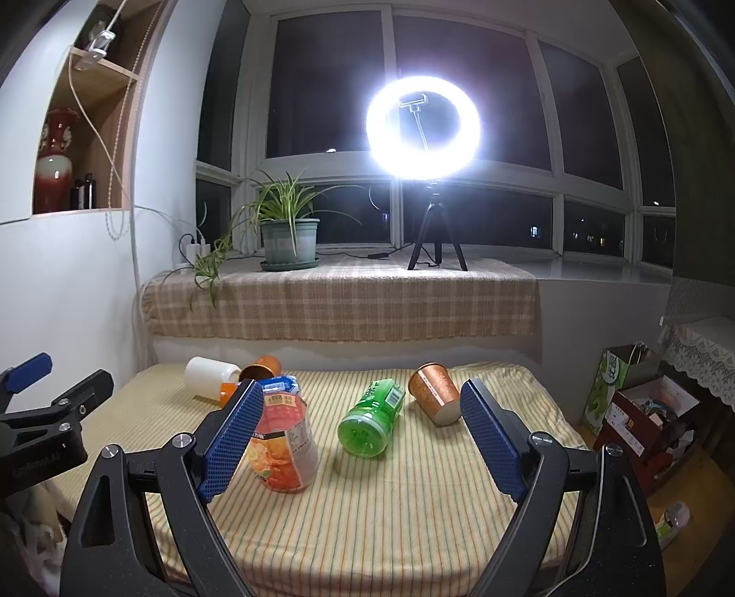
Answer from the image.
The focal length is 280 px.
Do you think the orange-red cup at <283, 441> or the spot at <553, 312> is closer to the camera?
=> The orange-red cup at <283, 441>.
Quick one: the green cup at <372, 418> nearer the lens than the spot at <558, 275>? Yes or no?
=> Yes.
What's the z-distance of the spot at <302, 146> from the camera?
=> 45.5 inches.
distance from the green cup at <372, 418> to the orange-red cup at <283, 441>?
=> 4.5 inches.
